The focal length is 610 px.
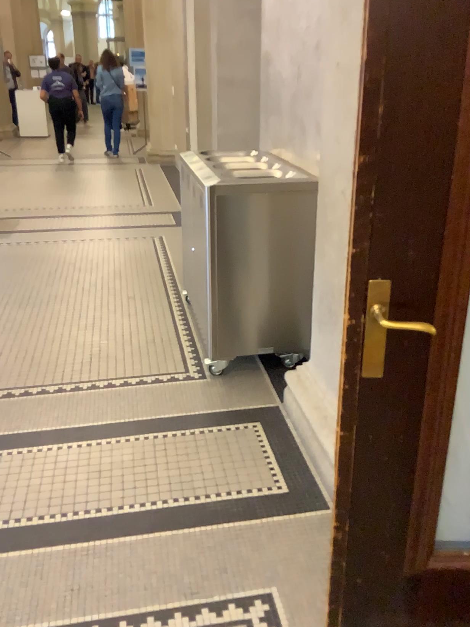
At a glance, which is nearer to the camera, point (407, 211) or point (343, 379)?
point (407, 211)

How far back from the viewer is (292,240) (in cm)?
289

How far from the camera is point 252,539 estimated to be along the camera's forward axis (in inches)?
82.3

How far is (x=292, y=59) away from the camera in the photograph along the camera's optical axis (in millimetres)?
3172

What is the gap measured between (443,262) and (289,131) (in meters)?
2.20

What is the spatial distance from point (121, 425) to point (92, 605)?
967 millimetres

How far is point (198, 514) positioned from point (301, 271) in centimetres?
126

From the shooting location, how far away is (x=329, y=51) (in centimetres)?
218

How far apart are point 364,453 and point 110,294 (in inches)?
121

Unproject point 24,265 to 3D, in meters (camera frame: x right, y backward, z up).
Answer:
(-1.69, -4.88, 0.39)

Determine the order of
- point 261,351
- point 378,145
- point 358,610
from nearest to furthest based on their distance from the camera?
point 378,145 < point 358,610 < point 261,351

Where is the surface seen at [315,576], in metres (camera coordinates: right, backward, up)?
(0.25, -1.92, -0.82)

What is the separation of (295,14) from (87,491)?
2.51m

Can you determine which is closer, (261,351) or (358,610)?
(358,610)

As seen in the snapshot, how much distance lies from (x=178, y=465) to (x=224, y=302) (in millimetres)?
841

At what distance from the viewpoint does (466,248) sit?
4.09 ft

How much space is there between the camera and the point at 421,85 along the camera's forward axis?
45.2 inches

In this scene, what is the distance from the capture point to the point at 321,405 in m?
2.37

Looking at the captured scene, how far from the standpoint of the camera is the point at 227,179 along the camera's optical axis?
2810 mm

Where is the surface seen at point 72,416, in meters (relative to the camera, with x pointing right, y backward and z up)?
(-0.74, -2.80, -0.47)

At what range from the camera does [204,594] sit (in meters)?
1.88

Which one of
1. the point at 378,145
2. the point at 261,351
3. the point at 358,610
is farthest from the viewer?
the point at 261,351
